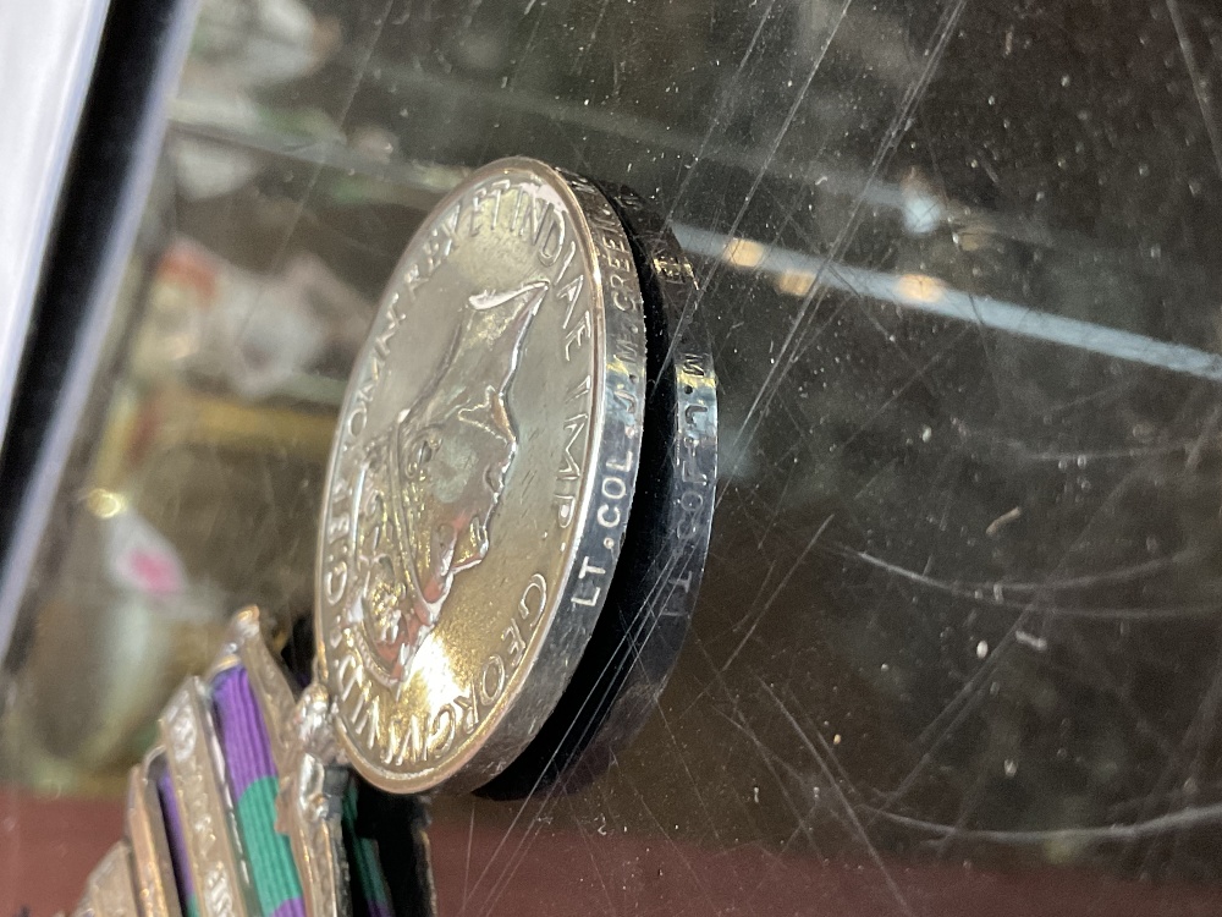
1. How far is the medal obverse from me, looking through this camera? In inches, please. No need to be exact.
4 in.
